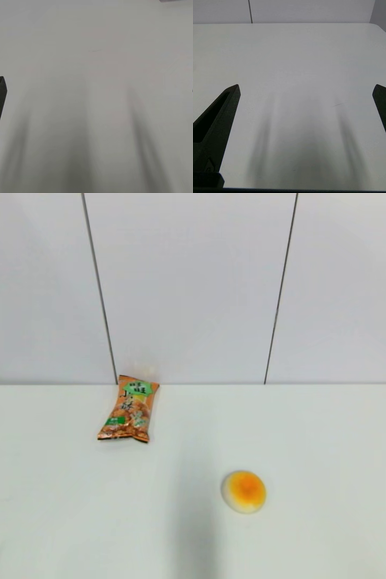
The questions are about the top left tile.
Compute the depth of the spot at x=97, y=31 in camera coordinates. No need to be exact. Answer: Roughly 36 cm from the viewpoint.
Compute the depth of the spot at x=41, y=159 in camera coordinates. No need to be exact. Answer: Roughly 21 cm from the viewpoint.
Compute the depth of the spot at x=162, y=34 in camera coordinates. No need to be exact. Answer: Roughly 34 cm from the viewpoint.
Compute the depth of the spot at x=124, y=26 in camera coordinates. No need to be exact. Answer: Roughly 36 cm from the viewpoint.
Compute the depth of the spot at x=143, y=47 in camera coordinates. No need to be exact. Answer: Roughly 32 cm from the viewpoint.
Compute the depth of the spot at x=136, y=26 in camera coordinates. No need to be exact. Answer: Roughly 36 cm from the viewpoint.
